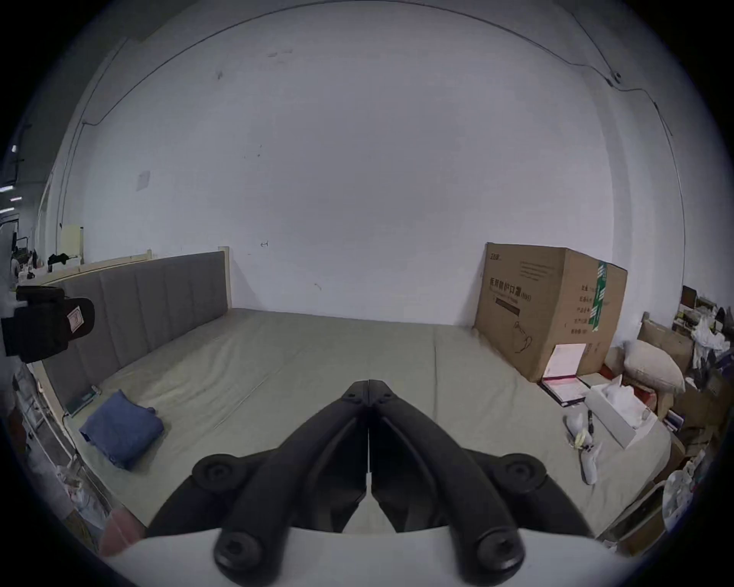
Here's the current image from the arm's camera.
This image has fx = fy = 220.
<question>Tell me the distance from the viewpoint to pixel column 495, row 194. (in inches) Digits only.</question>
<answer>39.5</answer>
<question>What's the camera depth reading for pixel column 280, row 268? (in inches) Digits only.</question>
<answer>45.8</answer>
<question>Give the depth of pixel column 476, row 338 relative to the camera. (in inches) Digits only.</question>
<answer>39.7</answer>
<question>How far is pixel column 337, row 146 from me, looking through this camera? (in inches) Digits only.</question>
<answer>39.1</answer>
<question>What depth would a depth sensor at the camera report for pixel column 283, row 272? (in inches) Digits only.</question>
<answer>45.9</answer>
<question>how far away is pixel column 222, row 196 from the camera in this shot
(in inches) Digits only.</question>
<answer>42.2</answer>
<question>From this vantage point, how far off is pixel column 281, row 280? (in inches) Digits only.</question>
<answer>46.4</answer>
